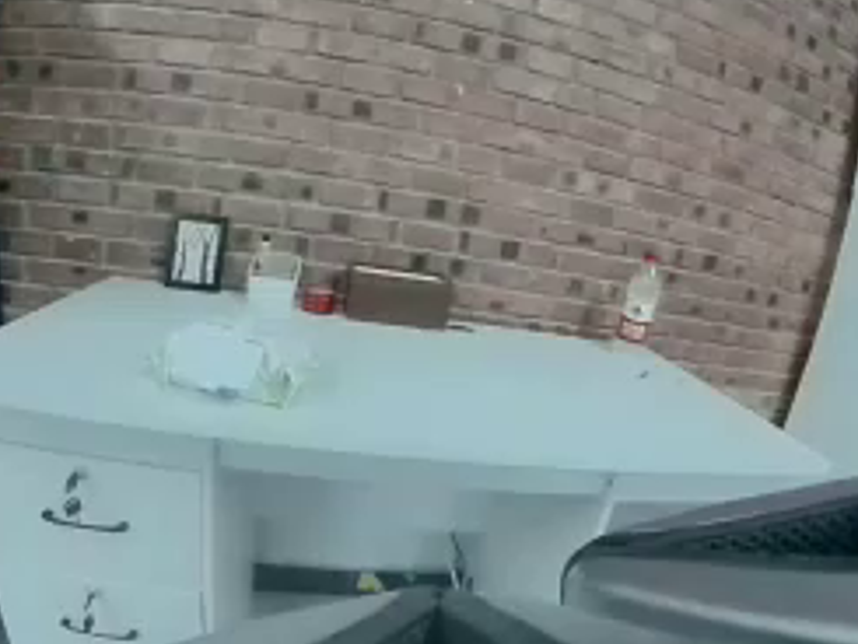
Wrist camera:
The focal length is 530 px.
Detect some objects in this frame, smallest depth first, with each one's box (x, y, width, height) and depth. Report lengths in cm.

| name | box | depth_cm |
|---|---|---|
| brown box | [343, 266, 112, 63] | 96.7 |
| black picture frame | [165, 214, 63, 80] | 98.5 |
| white bottle | [616, 252, 49, 91] | 102.1 |

